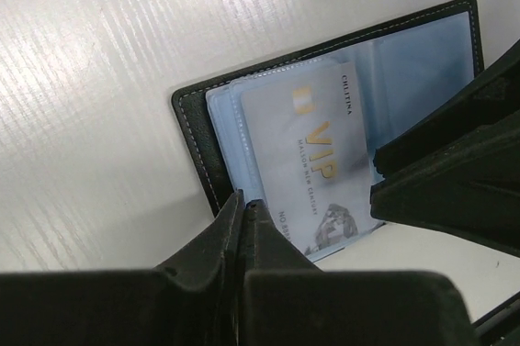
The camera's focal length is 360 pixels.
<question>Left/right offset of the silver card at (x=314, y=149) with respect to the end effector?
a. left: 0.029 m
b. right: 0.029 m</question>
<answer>b</answer>
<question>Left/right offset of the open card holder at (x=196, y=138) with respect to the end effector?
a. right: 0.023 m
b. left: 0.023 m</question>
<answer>b</answer>
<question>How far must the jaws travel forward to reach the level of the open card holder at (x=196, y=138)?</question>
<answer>0.025 m</answer>
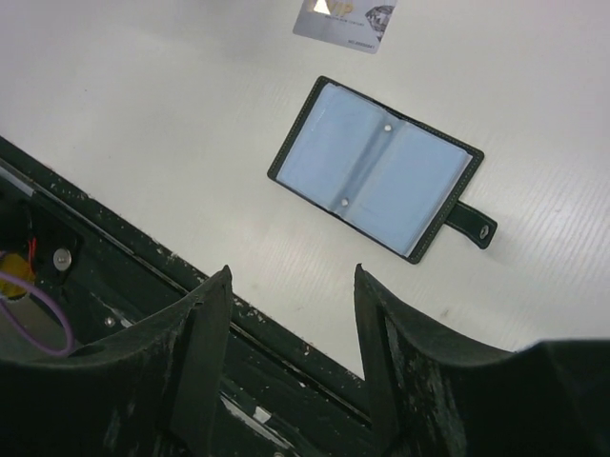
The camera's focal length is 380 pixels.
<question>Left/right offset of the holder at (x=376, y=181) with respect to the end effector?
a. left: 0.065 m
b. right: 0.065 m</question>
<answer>b</answer>
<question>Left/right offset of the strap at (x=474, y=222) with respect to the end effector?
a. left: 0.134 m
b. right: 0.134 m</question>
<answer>b</answer>
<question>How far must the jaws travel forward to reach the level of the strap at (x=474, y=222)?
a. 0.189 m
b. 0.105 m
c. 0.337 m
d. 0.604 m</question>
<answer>b</answer>
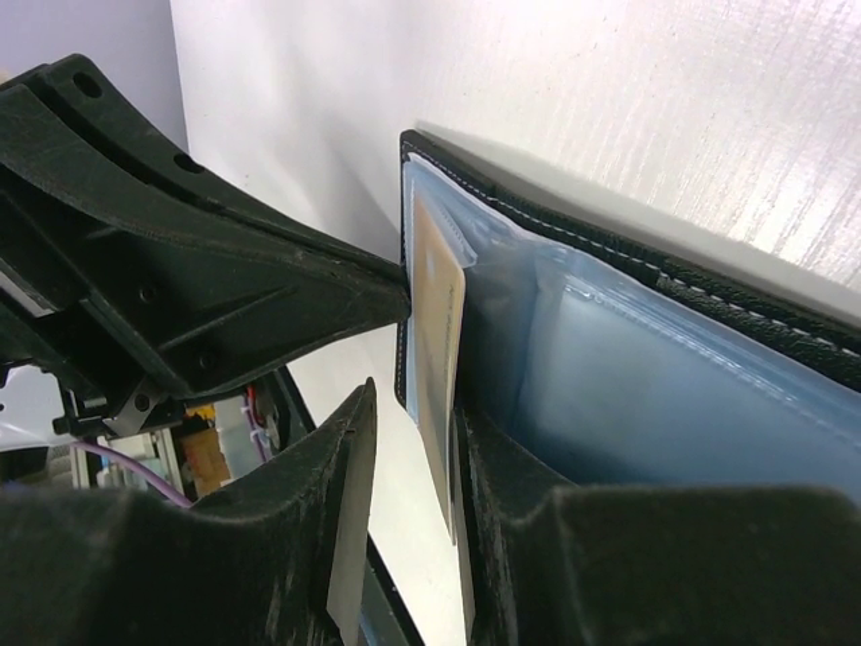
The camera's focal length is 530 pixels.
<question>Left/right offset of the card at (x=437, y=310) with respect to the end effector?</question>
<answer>Right: 0.007 m</answer>
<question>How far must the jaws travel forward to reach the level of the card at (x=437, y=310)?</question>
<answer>0.012 m</answer>
